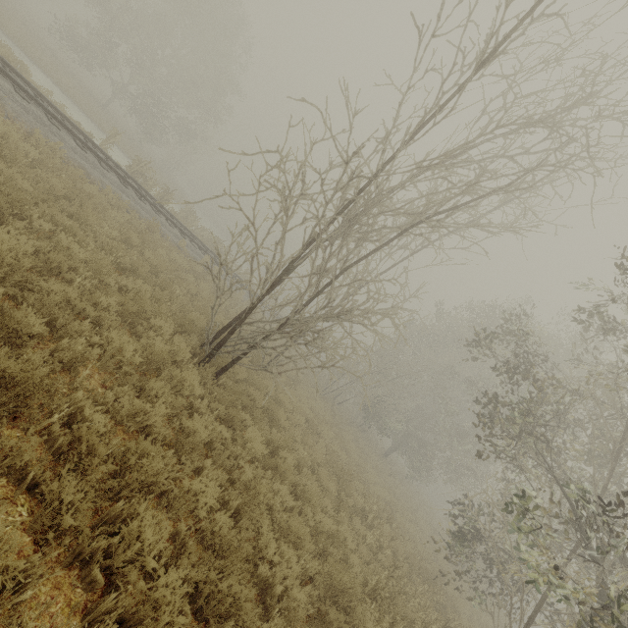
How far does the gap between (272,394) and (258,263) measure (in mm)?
5869

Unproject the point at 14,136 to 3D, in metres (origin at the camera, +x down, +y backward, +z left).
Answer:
(-4.20, -7.45, 7.11)

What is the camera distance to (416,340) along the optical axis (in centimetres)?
2648

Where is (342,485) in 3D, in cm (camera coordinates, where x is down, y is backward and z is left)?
(584, -1070, -99)

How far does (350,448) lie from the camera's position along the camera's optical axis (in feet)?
53.0

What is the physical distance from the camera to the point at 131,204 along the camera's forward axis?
42.4 feet

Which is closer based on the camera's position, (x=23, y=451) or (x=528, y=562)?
(x=23, y=451)

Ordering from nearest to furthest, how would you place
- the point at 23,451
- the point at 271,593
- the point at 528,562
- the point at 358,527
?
the point at 23,451 < the point at 271,593 < the point at 528,562 < the point at 358,527

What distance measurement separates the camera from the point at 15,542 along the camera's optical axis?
2.20m

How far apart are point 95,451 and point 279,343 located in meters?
17.4

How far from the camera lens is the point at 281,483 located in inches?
286

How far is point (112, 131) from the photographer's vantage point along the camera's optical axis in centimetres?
1656

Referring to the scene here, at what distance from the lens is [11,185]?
18.7ft

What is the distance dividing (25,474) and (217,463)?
126 inches

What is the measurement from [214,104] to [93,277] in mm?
32727

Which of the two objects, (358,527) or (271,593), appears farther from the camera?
(358,527)

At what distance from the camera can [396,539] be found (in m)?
10.5

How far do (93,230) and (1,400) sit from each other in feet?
21.4

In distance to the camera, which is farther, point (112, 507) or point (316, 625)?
point (316, 625)

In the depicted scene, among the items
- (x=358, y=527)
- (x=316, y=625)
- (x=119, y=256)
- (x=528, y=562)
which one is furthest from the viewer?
(x=358, y=527)

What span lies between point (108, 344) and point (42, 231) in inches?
117

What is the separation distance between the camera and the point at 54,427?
3.63 metres
